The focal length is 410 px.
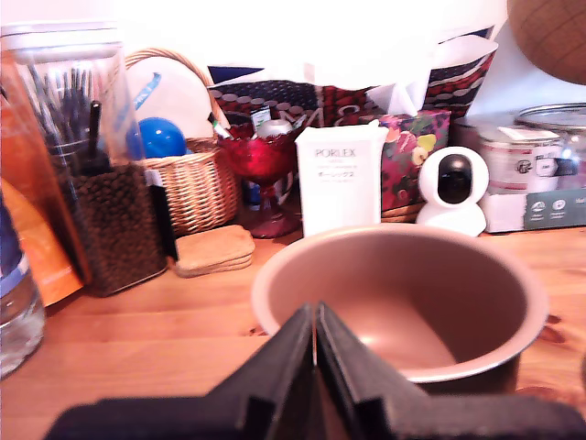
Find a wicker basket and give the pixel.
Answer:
[188,179]

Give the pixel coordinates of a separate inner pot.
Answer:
(403, 307)

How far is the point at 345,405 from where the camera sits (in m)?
0.082

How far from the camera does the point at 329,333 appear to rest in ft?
0.352

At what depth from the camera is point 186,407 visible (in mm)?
57

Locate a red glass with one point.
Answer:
(261,159)

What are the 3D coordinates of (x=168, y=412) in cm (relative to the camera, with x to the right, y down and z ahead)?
(-1.7, 2.6, 5.6)

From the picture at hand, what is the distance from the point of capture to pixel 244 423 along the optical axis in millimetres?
54

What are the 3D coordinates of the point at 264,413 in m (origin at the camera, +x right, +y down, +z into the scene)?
(-0.005, 0.031, 0.066)

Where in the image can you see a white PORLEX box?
[340,179]

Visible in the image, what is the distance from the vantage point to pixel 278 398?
0.079 meters

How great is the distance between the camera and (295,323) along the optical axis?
115 millimetres

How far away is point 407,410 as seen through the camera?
0.180 feet

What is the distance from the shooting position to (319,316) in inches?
4.71
